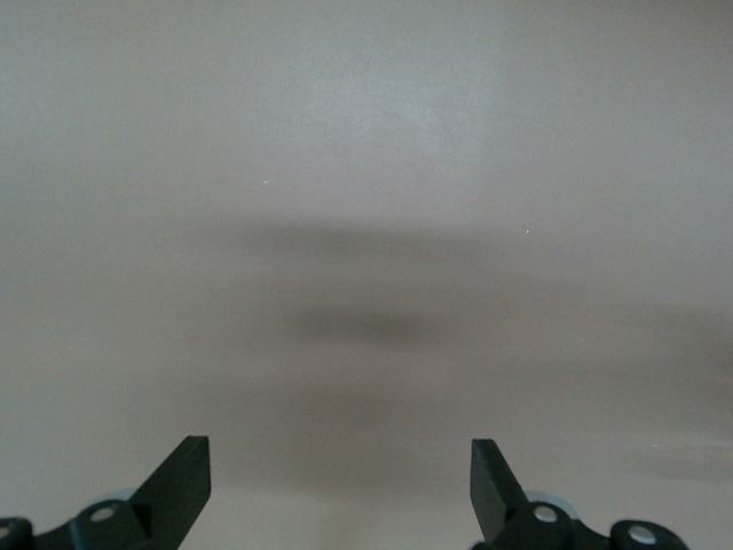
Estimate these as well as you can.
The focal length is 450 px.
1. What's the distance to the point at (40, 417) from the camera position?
53.0 cm
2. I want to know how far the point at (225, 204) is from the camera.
46.2 cm
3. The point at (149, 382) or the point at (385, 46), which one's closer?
the point at (385, 46)
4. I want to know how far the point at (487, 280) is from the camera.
47.6 cm
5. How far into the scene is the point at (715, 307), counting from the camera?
47.8 cm
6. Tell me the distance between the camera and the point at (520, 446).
52.5 cm
